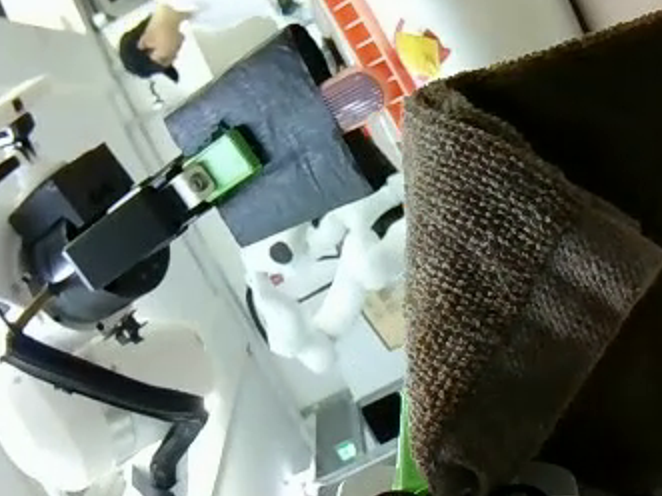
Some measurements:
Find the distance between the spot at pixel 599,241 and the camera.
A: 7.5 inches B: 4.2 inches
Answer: B
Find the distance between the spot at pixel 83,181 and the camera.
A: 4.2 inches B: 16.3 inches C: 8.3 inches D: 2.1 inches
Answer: B
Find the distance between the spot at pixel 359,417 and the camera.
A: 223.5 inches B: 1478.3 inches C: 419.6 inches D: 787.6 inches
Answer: A
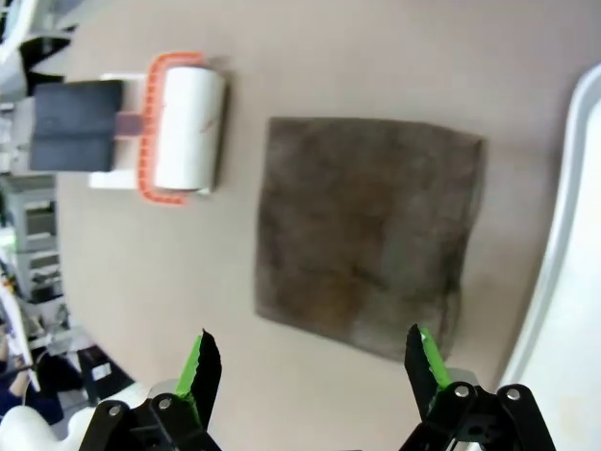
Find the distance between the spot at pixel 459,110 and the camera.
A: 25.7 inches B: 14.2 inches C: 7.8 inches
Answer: C
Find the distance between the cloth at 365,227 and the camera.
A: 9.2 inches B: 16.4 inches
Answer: A
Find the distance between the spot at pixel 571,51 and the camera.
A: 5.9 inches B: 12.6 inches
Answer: A
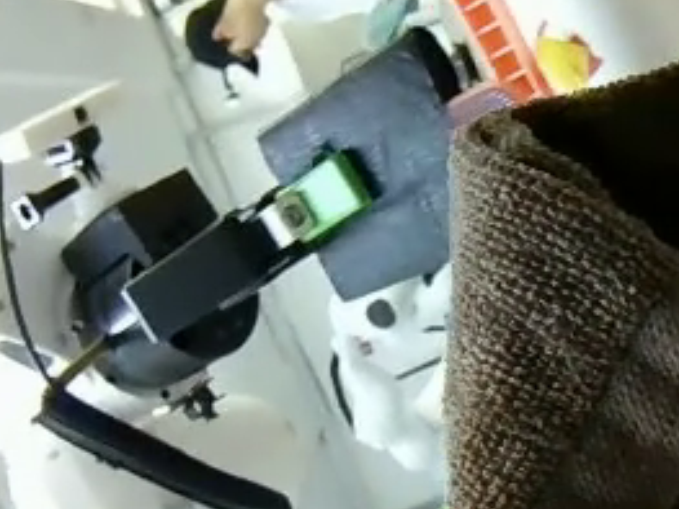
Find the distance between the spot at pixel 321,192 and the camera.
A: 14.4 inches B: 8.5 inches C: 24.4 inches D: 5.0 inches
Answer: A
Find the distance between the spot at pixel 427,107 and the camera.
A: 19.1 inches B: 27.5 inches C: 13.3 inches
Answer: C
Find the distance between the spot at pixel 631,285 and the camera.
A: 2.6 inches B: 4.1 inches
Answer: B
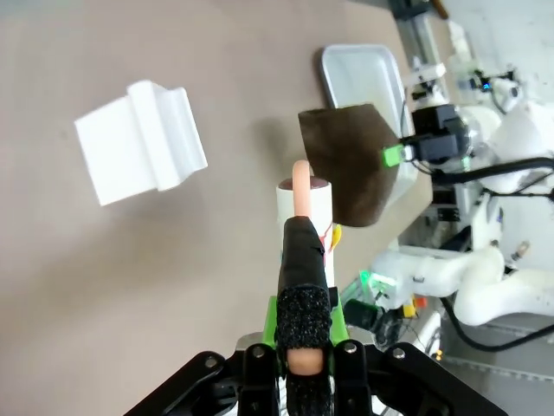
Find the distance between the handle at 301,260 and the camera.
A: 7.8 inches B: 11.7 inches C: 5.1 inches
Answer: C
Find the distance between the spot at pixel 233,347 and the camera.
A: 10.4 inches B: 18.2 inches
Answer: B
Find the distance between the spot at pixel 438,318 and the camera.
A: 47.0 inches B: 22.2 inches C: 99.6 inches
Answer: A
